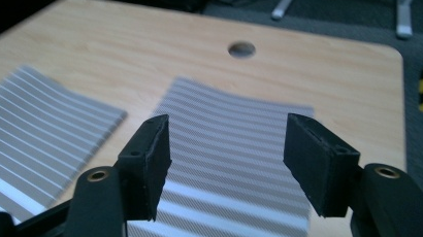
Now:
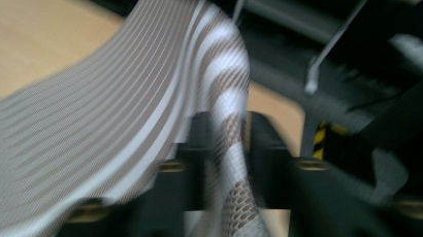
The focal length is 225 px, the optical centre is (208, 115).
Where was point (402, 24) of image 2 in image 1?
out of view
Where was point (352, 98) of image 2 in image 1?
out of view
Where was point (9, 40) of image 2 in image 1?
[139, 52]
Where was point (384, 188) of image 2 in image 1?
out of view
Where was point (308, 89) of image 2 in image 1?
[402, 30]
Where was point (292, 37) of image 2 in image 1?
out of view
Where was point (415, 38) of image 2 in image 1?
out of view
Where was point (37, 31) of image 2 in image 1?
[152, 40]
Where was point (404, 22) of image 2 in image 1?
out of view
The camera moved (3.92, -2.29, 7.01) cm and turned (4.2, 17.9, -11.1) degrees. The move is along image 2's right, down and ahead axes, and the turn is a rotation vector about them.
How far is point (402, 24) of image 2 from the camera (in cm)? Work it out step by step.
Same point in image 1: out of view, so can't triangulate
Estimated depth: about 154.6 cm
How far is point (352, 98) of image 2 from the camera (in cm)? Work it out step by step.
Same point in image 1: out of view, so can't triangulate
Estimated depth: about 169.8 cm
